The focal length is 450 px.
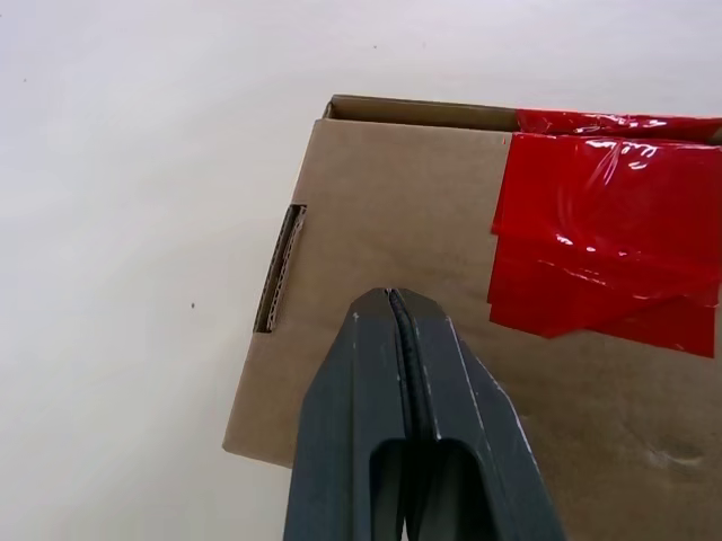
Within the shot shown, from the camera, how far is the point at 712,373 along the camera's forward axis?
0.275 ft

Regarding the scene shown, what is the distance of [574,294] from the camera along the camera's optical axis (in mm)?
93

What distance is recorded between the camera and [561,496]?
8.2 centimetres

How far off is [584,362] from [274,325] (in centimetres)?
6.8

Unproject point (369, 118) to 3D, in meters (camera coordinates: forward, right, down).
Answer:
(0.122, 0.002, -0.042)

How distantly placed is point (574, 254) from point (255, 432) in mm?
80

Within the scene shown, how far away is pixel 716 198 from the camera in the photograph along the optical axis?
0.09 metres

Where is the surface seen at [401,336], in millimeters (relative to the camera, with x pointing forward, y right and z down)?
(72, 7, 10)

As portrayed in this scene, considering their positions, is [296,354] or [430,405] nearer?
[430,405]

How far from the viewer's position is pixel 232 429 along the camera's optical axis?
99mm

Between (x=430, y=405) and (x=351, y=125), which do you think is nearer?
(x=430, y=405)

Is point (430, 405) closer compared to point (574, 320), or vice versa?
point (430, 405)

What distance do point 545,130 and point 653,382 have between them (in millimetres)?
63

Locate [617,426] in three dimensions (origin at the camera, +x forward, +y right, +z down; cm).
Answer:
(8.5, 5.0, 3.0)

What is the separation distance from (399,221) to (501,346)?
0.122ft

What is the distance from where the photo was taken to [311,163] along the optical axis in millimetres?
117

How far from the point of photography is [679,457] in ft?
0.27

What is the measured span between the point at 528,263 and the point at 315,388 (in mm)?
58

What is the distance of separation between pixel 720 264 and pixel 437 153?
0.206 feet

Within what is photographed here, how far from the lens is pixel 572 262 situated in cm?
9.5

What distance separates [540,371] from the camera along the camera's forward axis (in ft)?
0.30
